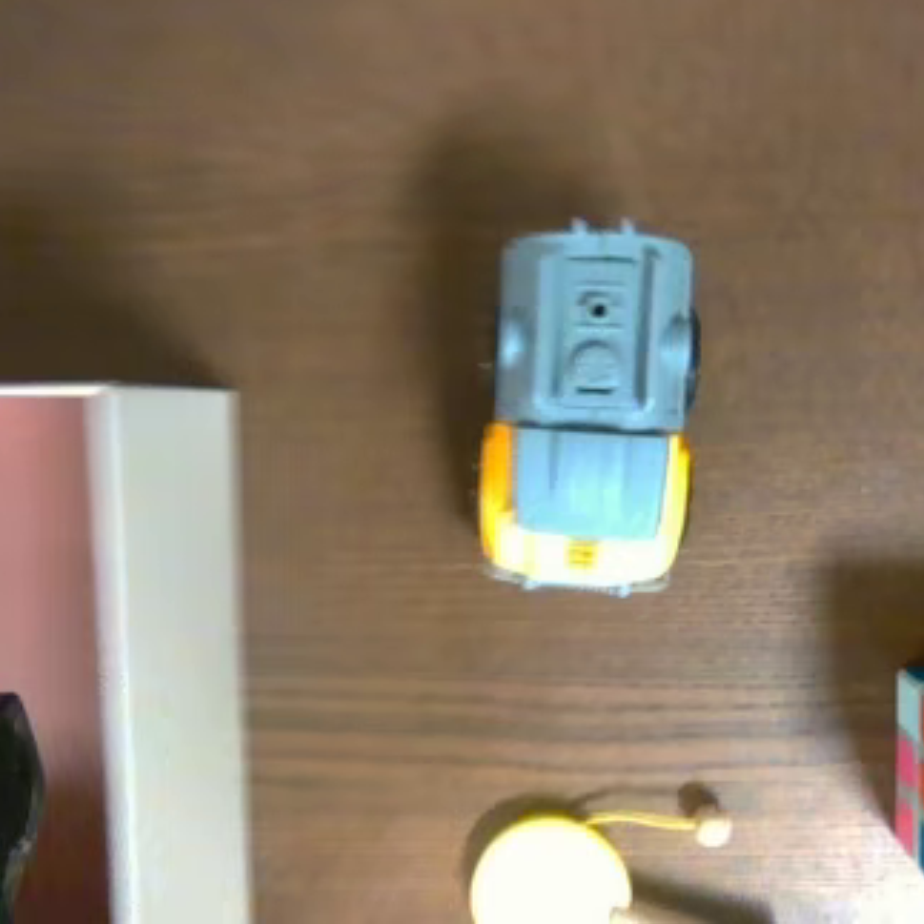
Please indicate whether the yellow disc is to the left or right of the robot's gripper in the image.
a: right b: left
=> a: right
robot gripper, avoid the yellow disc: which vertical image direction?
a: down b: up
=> b: up
